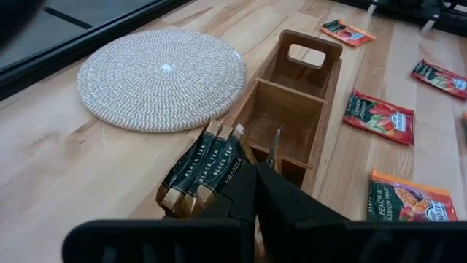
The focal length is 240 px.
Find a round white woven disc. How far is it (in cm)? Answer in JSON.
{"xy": [161, 79], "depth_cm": 27.6}
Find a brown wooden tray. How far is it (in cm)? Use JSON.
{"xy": [286, 98], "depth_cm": 22.6}
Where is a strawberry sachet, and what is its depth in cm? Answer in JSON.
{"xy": [375, 115], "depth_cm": 27.2}
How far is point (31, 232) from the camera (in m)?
0.167
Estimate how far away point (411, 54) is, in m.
0.379
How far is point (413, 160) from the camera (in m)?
0.239
